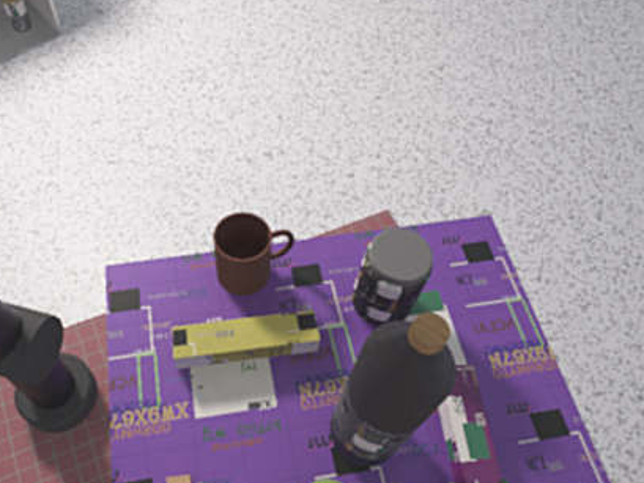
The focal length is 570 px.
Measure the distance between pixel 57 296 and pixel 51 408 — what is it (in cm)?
91.8

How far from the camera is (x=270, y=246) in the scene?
0.744 metres

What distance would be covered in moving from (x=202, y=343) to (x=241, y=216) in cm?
17.9

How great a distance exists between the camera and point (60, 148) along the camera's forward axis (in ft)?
5.756

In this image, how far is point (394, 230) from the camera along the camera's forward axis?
734 mm

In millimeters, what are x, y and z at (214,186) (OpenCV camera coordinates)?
(-327, -168, 1736)

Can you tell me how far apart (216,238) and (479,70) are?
165.5 cm

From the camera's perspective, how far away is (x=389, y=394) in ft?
1.643

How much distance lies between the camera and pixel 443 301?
0.837m

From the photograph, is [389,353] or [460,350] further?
[460,350]

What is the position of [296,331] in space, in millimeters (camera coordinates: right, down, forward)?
(-33, 117, 746)

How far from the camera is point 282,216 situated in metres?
1.702

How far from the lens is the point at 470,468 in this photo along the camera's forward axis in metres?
0.677

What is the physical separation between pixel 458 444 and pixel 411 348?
0.922 feet

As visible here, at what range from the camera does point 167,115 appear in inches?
73.78
